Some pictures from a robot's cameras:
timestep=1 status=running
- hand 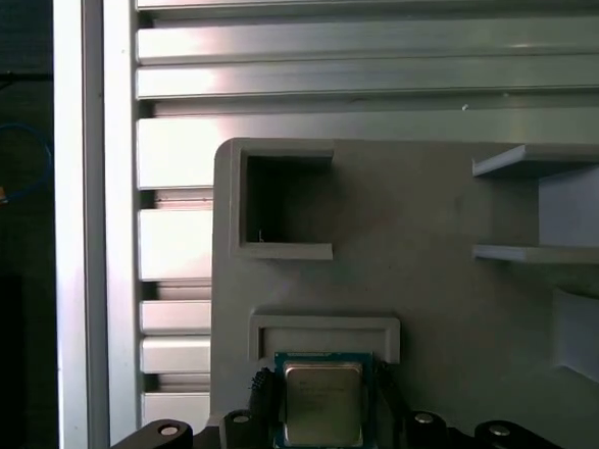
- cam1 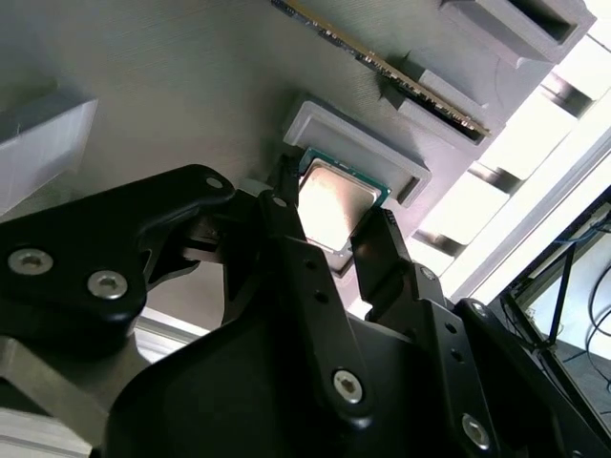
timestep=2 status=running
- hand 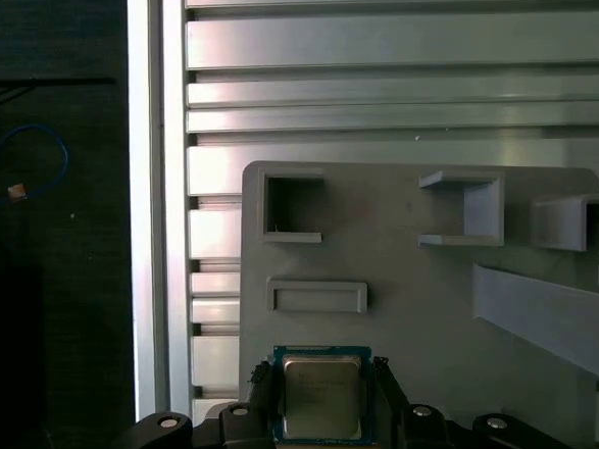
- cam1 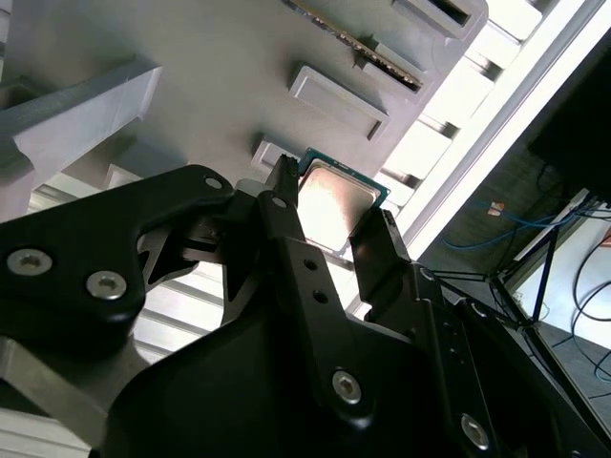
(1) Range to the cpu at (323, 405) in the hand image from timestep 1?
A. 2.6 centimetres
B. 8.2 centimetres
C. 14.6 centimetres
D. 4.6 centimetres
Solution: C
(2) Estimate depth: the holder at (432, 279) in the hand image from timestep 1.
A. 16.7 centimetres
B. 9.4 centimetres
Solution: A
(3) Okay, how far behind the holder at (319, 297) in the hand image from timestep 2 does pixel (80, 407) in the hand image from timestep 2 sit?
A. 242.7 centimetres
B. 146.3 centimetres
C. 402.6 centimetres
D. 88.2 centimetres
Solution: D
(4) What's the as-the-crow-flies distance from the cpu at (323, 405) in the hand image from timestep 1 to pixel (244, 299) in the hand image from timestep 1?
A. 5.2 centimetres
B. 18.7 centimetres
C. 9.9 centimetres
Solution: A
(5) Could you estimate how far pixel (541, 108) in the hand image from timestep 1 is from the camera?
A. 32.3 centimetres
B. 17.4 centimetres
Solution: B
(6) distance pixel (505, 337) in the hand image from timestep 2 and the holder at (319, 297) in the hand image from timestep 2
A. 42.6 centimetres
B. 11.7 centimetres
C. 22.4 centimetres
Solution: B
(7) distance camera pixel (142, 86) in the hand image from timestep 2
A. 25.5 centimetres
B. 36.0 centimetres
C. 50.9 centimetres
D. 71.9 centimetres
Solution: A
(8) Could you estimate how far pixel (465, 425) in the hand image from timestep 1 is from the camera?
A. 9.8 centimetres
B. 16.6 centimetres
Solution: B
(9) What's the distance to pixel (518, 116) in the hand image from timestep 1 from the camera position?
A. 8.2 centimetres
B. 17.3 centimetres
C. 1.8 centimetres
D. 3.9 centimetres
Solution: B
